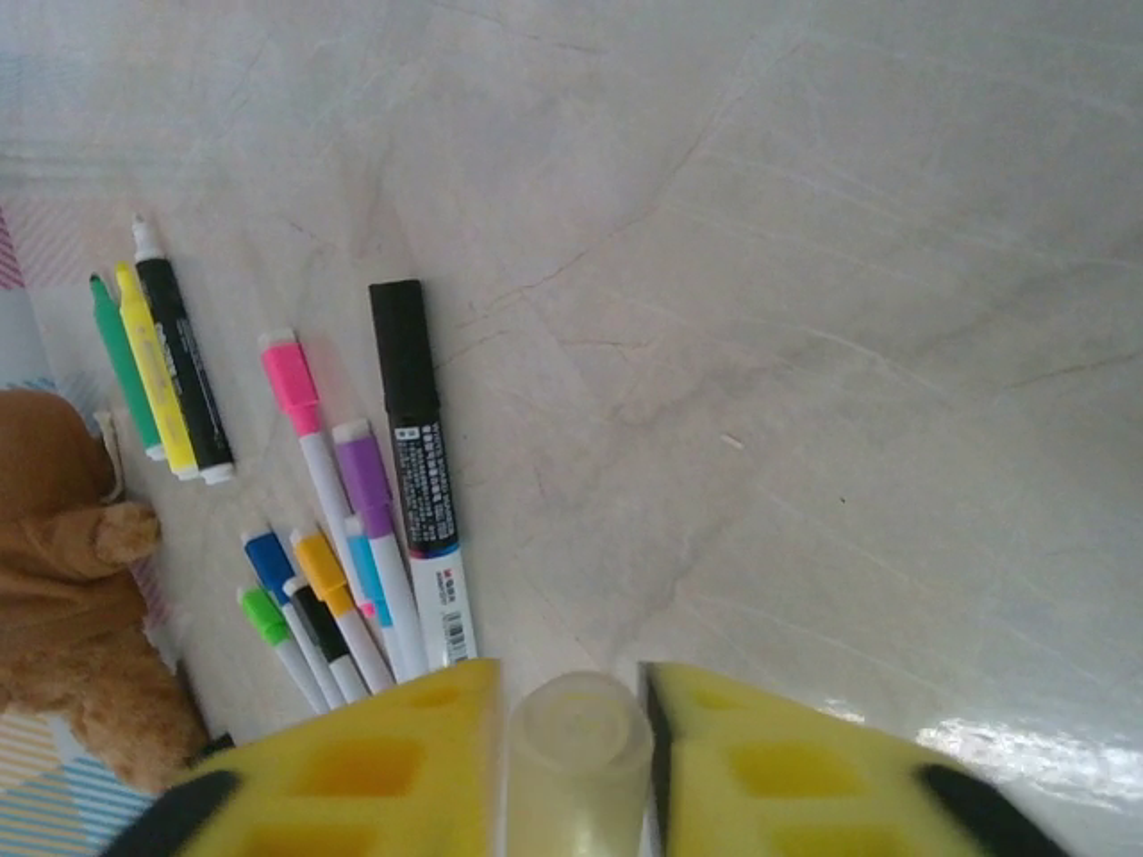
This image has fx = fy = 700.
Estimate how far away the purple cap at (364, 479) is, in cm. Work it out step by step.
True size ≈ 4.0 cm
Edges: (350, 424), (380, 536)
Size in pixels = √((380 - 350)² + (536 - 424)²) = 116 px
Depth = focal length × true size / size in pixels = 700 × 4.0 / 116 = 24.1 cm
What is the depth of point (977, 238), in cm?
10.5
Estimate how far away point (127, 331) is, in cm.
37.8
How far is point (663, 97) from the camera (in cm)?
13.6
